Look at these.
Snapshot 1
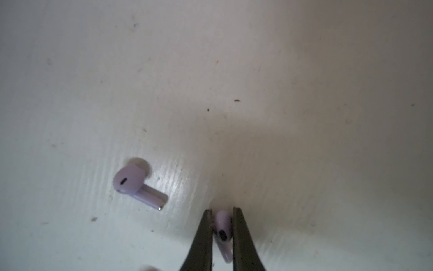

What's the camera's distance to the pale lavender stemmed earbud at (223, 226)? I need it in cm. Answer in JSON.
{"estimate_cm": 8.8}

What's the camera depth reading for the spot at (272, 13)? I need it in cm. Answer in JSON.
{"estimate_cm": 8.3}

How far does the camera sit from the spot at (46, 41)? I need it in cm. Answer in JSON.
{"estimate_cm": 8.3}

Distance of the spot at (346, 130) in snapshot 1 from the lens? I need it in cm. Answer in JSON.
{"estimate_cm": 9.1}

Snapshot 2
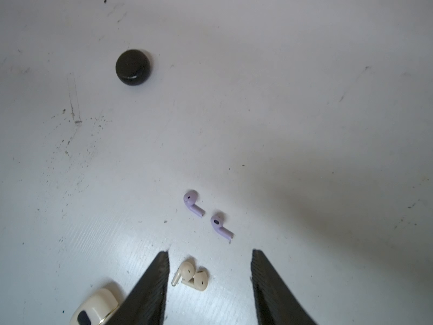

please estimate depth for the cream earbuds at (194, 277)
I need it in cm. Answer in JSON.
{"estimate_cm": 21.0}

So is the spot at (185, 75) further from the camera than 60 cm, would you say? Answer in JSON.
{"estimate": false}

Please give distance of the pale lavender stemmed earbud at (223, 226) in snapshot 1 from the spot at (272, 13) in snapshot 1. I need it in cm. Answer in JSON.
{"estimate_cm": 11.5}

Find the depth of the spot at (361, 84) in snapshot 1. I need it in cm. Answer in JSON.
{"estimate_cm": 8.8}

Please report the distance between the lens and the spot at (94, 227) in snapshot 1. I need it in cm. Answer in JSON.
{"estimate_cm": 9.8}

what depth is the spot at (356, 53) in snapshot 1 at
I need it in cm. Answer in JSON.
{"estimate_cm": 8.6}

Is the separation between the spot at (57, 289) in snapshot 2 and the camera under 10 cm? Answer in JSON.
{"estimate": false}

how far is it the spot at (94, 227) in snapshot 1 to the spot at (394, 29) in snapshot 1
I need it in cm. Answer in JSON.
{"estimate_cm": 21.1}

